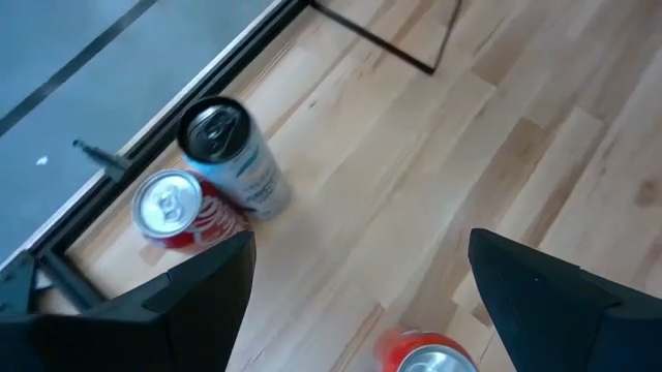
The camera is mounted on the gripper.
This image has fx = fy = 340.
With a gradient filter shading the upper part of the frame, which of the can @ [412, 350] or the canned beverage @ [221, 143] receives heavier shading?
The canned beverage.
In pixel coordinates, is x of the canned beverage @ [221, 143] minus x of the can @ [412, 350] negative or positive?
Negative.
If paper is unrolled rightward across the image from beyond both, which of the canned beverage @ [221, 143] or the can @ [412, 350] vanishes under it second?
The can.
